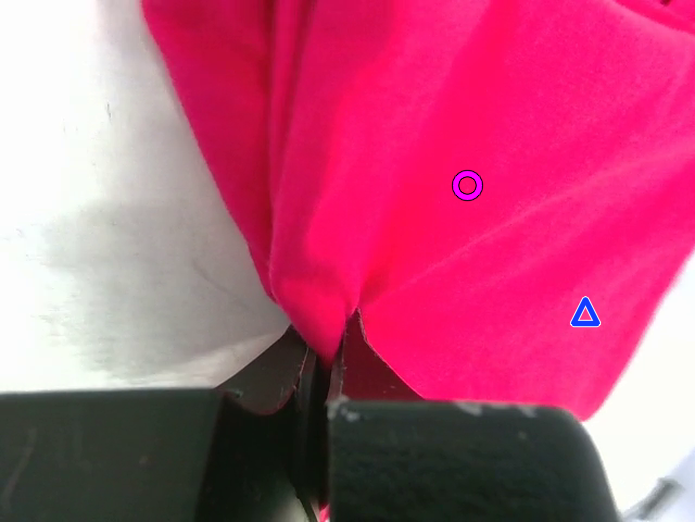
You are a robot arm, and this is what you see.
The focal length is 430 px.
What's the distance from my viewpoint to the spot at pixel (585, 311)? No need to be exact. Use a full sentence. From where the picture was taken, the spot at pixel (585, 311) is about 206mm away.
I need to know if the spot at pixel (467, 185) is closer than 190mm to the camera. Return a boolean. true
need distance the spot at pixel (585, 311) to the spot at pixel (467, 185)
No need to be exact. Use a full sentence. As the crow flies, the spot at pixel (585, 311) to the spot at pixel (467, 185) is 112mm.
